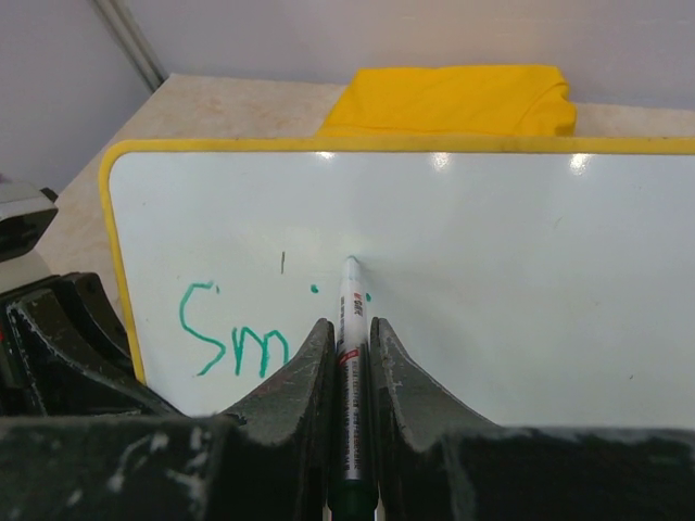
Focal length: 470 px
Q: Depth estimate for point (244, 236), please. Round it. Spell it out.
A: Twenty-three centimetres.
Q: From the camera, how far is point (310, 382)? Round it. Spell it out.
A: Ten centimetres.
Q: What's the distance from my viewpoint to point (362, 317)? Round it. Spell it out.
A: Fifteen centimetres.
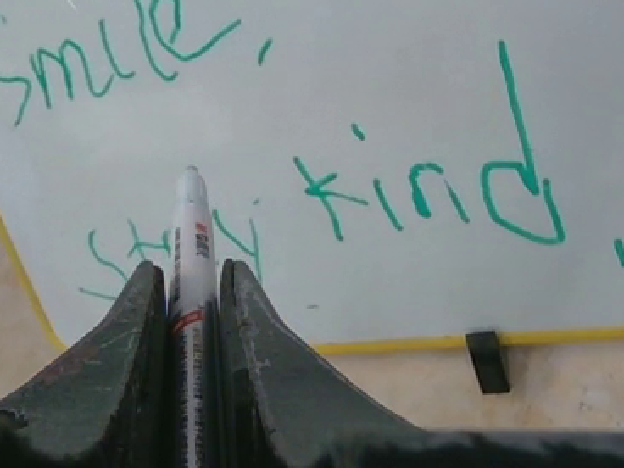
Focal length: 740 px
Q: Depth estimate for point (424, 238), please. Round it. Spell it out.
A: Thirty-three centimetres.
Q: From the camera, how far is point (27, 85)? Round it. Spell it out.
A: Thirty-five centimetres.
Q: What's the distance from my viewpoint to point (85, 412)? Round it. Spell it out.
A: Eight centimetres.
